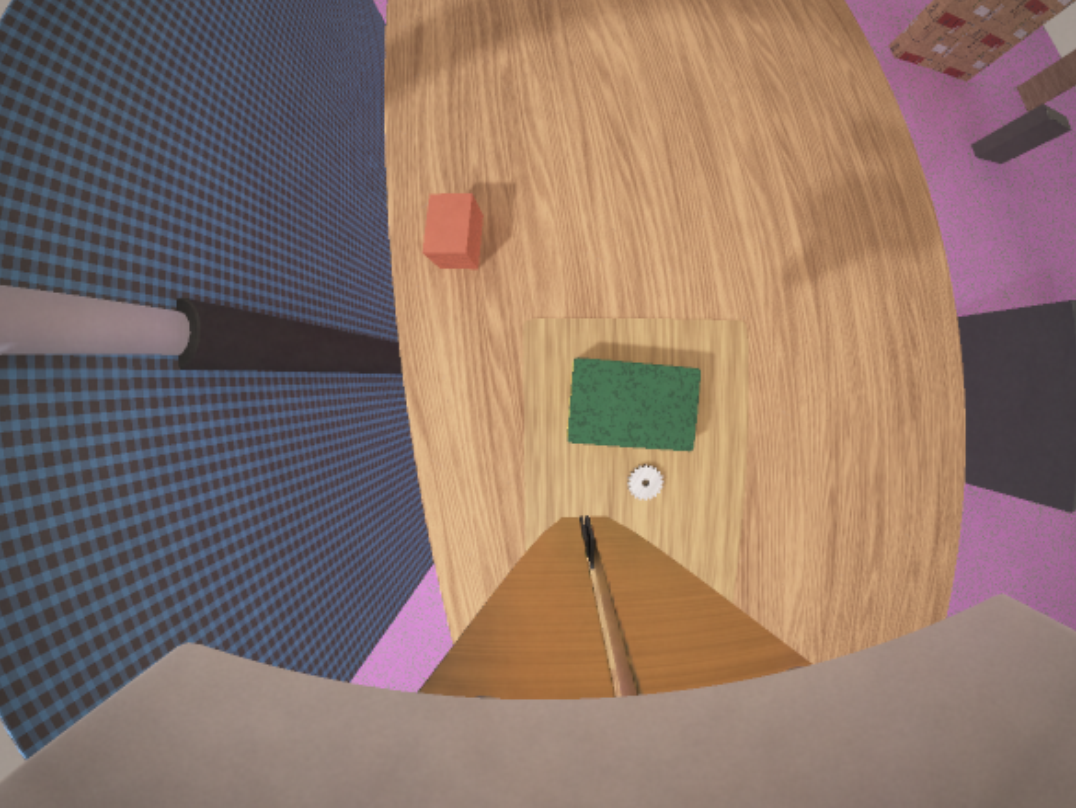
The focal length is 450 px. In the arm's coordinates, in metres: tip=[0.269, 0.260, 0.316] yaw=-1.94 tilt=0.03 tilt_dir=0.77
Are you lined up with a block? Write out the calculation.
Block: pixel (453, 230)
Where the gripper would land: (570, 434)
Error right in the image ~ -0.096 m
Error up in the image ~ 0.176 m
Image right, in the arm's axes = (cos(yaw), sin(yaw)) = (cos(-1.94), sin(-1.94)) = (-0.361, -0.933)
Image up, in the arm's axes = (-sin(yaw), cos(yaw)) = (0.933, -0.361)
Move = error right * image right + error up * image up = -0.096 * (-0.361, -0.933) + 0.176 * (0.933, -0.361) = (0.199, 0.026) m
New position = tip + move = (0.269, 0.260) + (0.199, 0.026) = (0.468, 0.286) m
Distance to move = sqrt(0.199**2 + 0.026**2) = 0.201 m
Lined up (within 0.02 m)? 0.201 >= 0.02, so no
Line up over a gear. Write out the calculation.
Gear: pixel (644, 488)
Where the gripper would land: (570, 434)
Error right in the image ~ 0.070 m
Error up in the image ~ -0.057 m
Image right, in the arm's axes = (cos(yaw), sin(yaw)) = (cos(-1.94), sin(-1.94)) = (-0.361, -0.933)
Image up, in the arm's axes = (-sin(yaw), cos(yaw)) = (0.933, -0.361)
Move = error right * image right + error up * image up = 0.070 * (-0.361, -0.933) + (-0.057) * (0.933, -0.361) = (-0.078, -0.045) m
New position = tip + move = (0.269, 0.260) + (-0.078, -0.045) = (0.191, 0.215) m
Distance to move = sqrt((-0.078)**2 + (-0.045)**2) = 0.090 m
Lined up before moving (within 0.02 m)? 0.090 >= 0.02, so no
